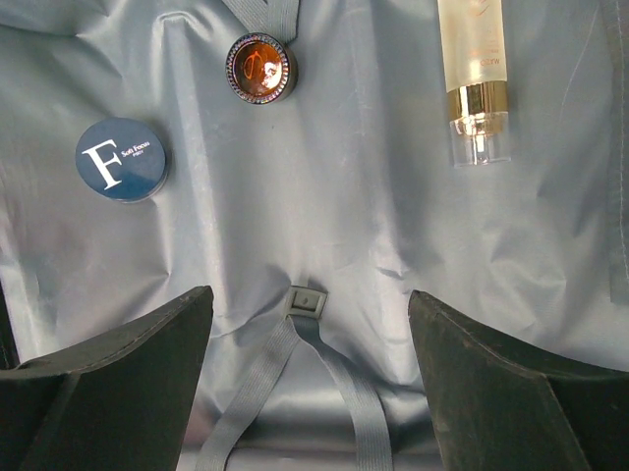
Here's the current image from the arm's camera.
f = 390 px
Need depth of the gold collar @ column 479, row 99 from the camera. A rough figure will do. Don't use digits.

nine inches

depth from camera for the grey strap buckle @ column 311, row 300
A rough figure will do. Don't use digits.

twelve inches

